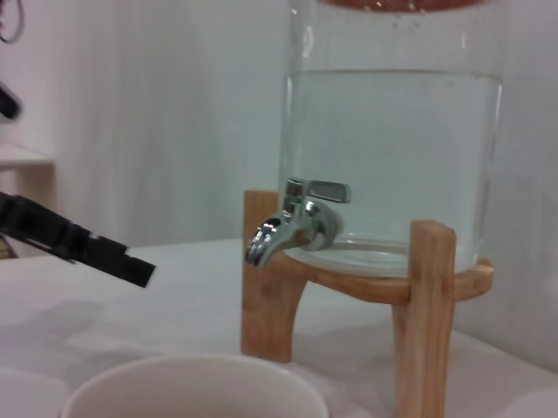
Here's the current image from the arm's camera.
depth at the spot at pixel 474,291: 35.7 cm.
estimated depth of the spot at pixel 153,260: 75.8 cm.
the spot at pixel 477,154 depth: 34.7 cm.
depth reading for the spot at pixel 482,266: 38.5 cm.
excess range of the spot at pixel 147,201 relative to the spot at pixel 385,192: 80.5 cm.
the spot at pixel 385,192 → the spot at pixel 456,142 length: 5.4 cm.
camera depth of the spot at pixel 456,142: 34.0 cm.
